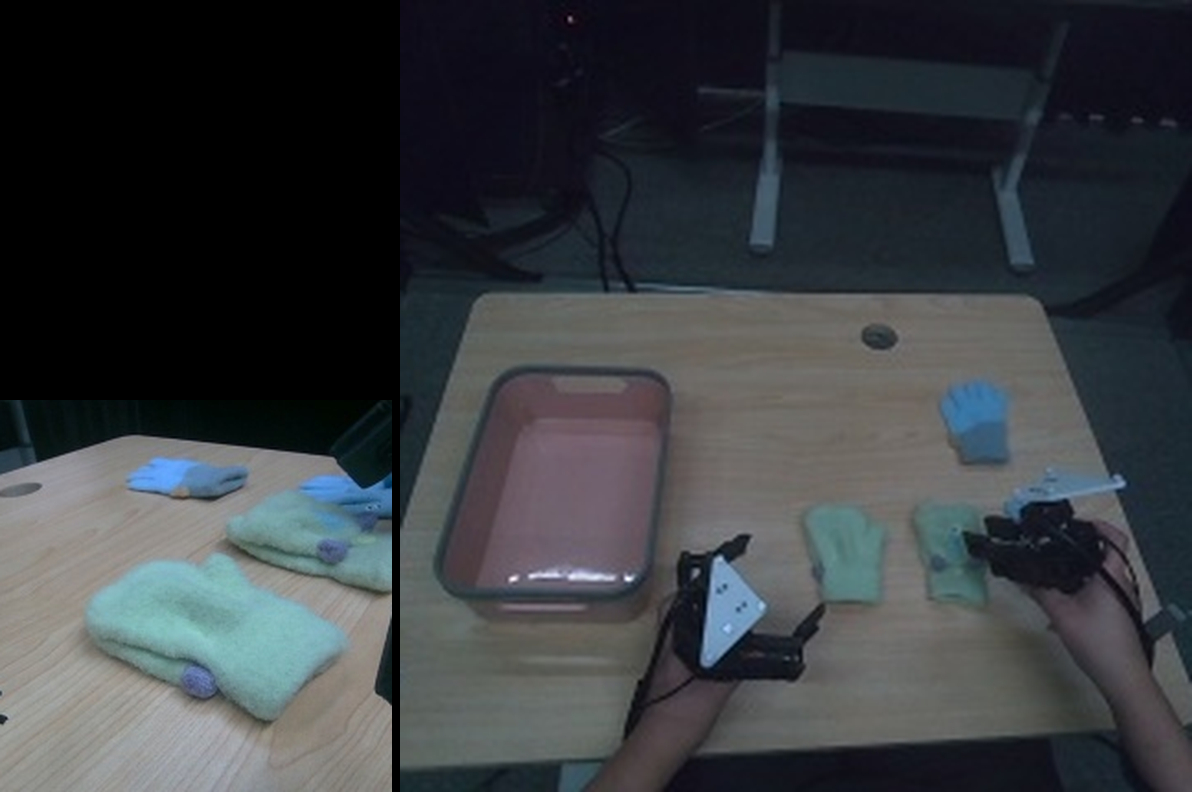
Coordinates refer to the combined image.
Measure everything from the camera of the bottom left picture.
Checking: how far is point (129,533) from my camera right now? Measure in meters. 0.317 m
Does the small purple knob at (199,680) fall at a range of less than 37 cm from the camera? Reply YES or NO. YES
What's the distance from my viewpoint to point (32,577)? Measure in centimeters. 26.3 cm
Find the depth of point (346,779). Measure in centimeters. 14.1 cm
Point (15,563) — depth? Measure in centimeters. 28.3 cm
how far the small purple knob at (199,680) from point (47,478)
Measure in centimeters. 38.6 cm
